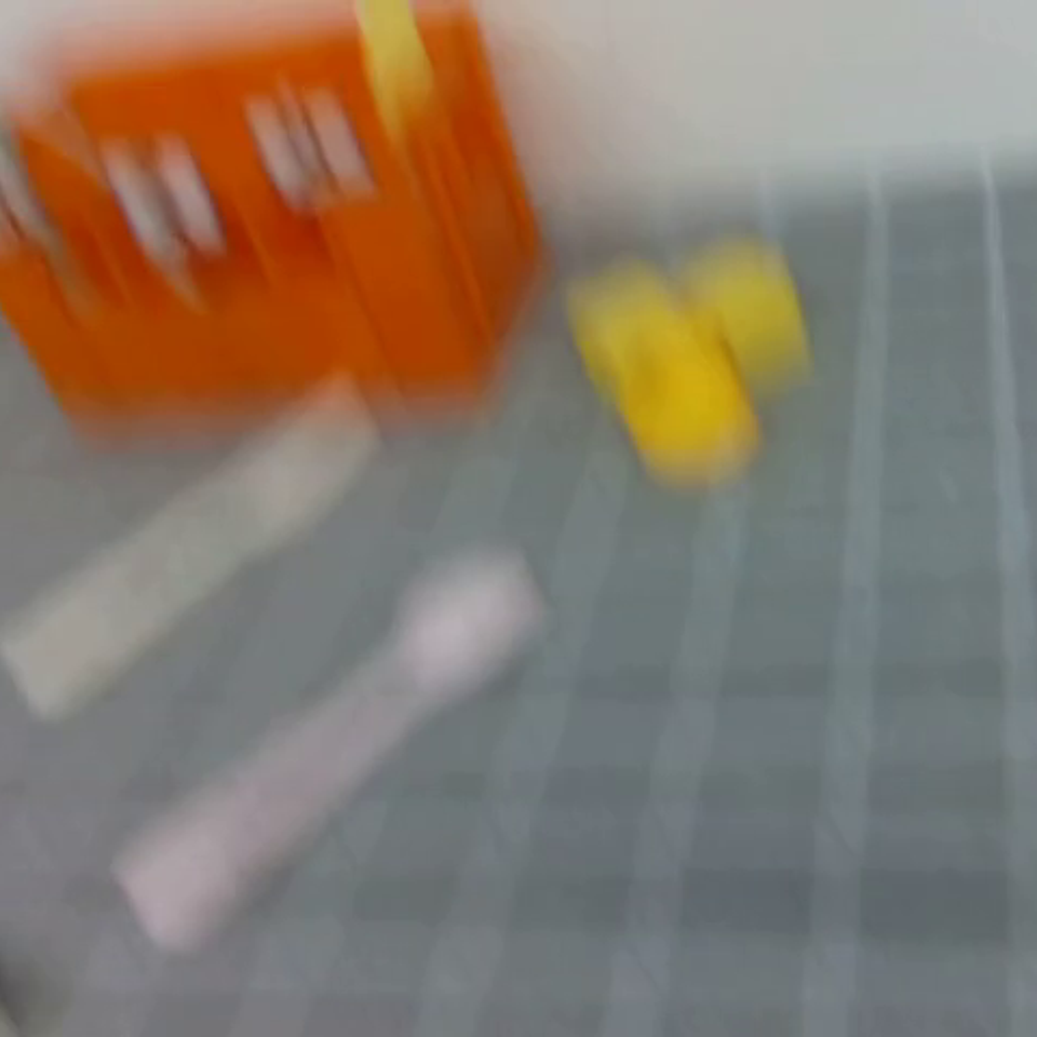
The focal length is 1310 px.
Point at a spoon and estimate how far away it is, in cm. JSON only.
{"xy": [340, 746], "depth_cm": 41.1}
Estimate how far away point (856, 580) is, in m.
0.43
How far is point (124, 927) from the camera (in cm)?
37.6
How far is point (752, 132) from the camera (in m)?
0.59
